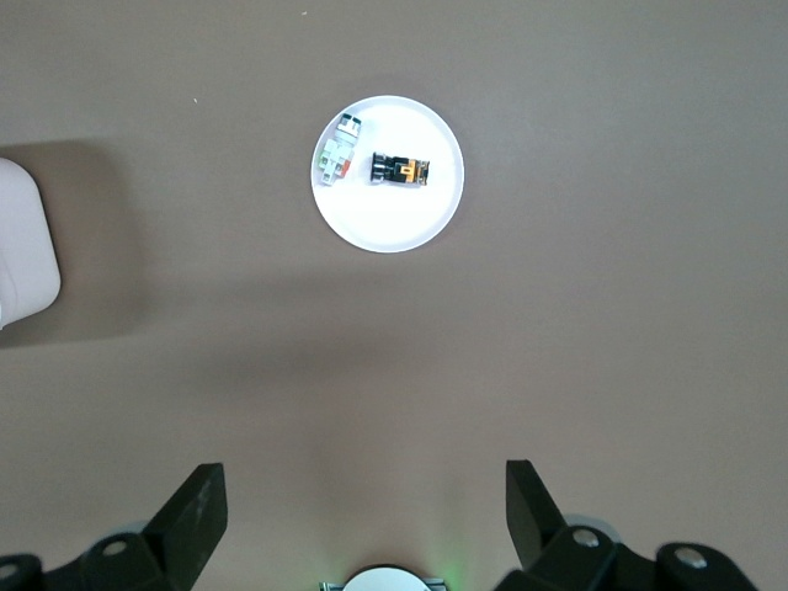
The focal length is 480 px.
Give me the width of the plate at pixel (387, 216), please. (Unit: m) Around 0.183m, I'd say.
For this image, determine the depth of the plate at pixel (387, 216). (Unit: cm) Approximately 59.9cm.
